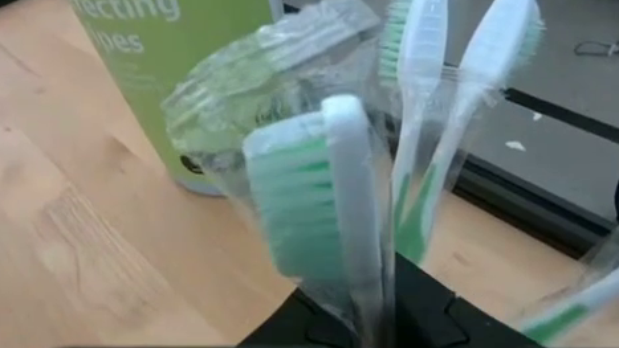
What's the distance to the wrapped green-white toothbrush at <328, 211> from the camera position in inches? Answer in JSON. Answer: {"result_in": 2.7}
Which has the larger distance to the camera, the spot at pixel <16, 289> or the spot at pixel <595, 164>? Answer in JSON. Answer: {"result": "spot at pixel <595, 164>"}
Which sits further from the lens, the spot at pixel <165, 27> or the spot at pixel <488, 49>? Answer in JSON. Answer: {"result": "spot at pixel <165, 27>"}
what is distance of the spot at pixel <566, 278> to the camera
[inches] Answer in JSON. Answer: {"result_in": 8.7}
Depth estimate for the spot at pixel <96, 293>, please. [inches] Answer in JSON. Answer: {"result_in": 10.0}
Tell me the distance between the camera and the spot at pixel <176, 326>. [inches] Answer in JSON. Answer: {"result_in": 9.2}
